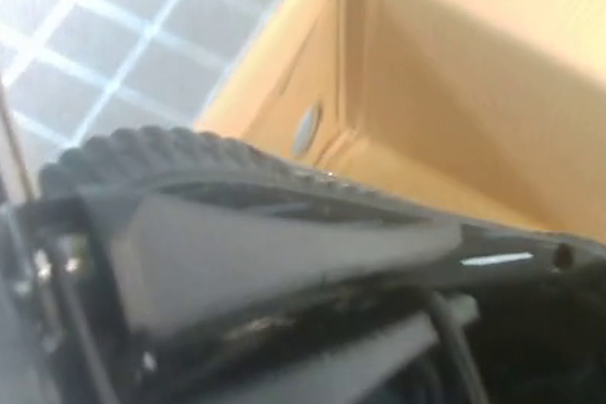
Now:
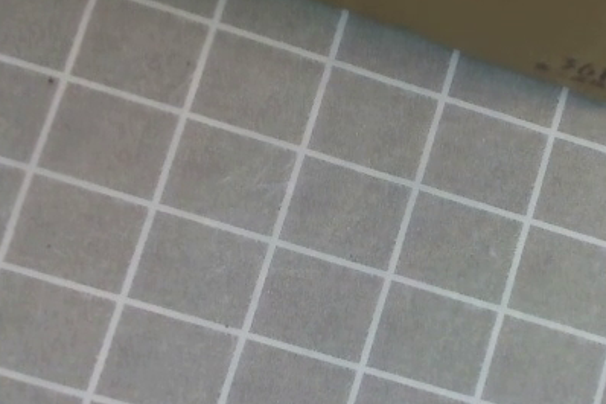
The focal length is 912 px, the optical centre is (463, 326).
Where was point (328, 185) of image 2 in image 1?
out of view
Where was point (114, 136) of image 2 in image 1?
out of view
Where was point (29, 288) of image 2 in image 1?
out of view
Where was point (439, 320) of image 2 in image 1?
out of view
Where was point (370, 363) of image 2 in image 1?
out of view
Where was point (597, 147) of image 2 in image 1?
out of view
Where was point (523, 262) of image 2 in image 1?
out of view
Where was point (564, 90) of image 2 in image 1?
out of view
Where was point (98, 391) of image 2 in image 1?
out of view
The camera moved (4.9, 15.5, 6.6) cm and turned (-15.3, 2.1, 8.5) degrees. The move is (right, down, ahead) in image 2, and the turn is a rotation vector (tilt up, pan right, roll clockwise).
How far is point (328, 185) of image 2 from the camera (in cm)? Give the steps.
Match in image 1: out of view, so can't triangulate
Depth by eye ≈ 37.9 cm
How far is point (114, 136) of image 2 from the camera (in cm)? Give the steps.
Match in image 1: out of view, so can't triangulate
Depth by eye ≈ 37.2 cm
